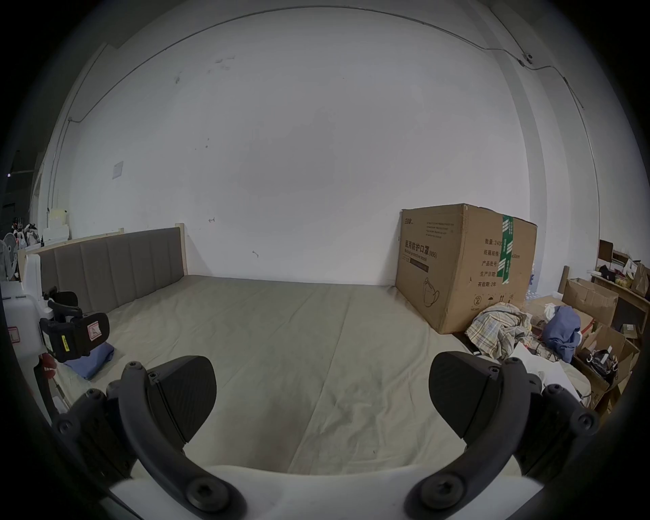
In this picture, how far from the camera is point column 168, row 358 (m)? around 0.389 m
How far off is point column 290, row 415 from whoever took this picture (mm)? around 309 mm
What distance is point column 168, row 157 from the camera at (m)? around 1.043 m
